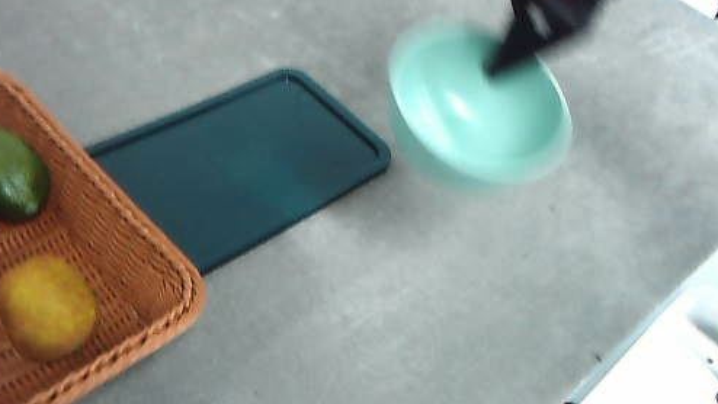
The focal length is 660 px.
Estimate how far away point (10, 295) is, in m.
0.419
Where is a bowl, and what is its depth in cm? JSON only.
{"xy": [480, 103], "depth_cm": 53.6}
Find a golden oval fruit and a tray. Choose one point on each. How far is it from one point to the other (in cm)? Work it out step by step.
Golden oval fruit: pixel (47, 304), depth ≈ 41.9 cm
Tray: pixel (233, 164), depth ≈ 59.5 cm
Difference in the image plane ≈ 15.0 cm
Depth difference = 59.5 - 41.9 = 17.6 cm
Total distance = √(difference in the image plane² + depth difference²) = √(15.0² + 17.6²) = 23.1 cm
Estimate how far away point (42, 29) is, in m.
0.667
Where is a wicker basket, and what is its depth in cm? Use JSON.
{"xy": [179, 298], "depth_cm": 43.9}
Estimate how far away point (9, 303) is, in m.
0.418
